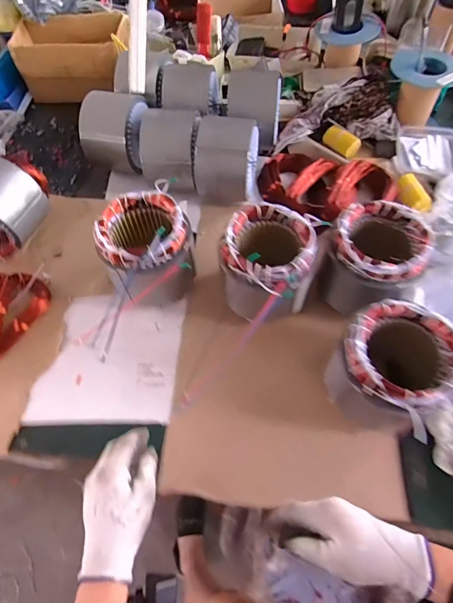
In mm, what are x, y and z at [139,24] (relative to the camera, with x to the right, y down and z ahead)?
(-172, -545, 715)

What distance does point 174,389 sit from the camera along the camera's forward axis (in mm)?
601

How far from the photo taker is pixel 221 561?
0.976 m

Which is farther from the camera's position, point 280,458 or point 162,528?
point 162,528

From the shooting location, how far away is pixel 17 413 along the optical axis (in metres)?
0.606

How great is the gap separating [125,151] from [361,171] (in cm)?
49.7

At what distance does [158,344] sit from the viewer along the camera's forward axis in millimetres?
645

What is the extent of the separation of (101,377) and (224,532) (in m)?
0.705

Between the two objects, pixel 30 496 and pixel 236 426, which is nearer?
pixel 236 426

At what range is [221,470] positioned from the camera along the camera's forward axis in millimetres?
557

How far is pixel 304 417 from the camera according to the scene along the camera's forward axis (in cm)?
59.1

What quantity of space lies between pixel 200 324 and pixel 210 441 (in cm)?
19.3

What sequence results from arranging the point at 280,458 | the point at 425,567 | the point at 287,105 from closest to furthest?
the point at 425,567 → the point at 280,458 → the point at 287,105

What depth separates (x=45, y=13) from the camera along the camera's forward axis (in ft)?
3.120

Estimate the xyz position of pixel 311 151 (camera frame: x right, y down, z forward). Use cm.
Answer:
(19.5, -34.6, 83.5)

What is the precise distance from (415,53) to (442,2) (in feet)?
1.068

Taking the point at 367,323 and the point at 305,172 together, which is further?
the point at 305,172

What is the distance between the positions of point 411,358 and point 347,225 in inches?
8.85

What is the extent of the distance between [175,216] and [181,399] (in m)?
0.296

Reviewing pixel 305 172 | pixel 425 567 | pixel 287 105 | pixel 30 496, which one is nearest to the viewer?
pixel 425 567

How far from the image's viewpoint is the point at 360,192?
80.0 centimetres

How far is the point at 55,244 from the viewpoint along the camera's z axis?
2.537 ft

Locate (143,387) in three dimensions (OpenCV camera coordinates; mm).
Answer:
(-139, 144, 608)
